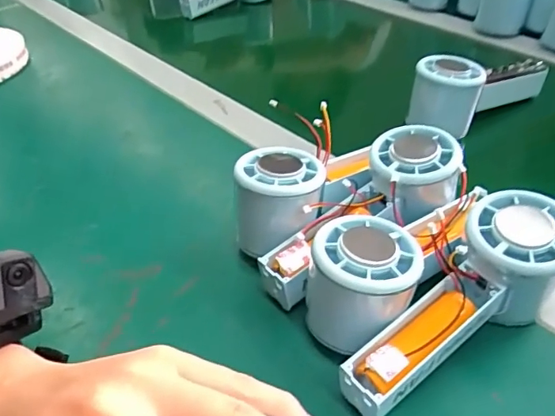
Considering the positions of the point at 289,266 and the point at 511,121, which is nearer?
the point at 289,266

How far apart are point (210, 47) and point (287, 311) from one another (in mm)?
536

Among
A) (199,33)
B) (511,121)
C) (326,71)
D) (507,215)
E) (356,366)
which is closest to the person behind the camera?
(356,366)

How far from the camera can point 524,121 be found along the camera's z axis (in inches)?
20.11

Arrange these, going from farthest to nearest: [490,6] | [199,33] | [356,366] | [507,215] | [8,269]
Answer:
[199,33] > [490,6] > [507,215] > [356,366] > [8,269]

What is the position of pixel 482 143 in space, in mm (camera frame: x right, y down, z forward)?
(202, -64, 498)

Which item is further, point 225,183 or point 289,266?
point 225,183

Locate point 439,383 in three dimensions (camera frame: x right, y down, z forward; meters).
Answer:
(0.085, 0.092, 0.266)

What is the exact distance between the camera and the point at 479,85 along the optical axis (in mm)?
423

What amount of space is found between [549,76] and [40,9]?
2.278ft

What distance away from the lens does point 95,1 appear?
2.835 feet

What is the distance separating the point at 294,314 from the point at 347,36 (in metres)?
0.703

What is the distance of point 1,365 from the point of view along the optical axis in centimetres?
22.4

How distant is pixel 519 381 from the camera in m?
0.270

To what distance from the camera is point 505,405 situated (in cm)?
25.9

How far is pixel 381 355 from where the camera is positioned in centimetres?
24.8

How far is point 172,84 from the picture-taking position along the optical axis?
21.26 inches

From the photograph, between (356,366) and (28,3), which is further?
(28,3)

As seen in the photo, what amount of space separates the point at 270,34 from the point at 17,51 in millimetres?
364

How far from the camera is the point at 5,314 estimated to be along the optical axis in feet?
0.716

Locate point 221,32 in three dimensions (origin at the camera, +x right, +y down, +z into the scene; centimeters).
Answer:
(-8.3, -25.8, 74.7)

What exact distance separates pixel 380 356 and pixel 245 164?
0.141 metres

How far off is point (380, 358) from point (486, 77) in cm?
28.9
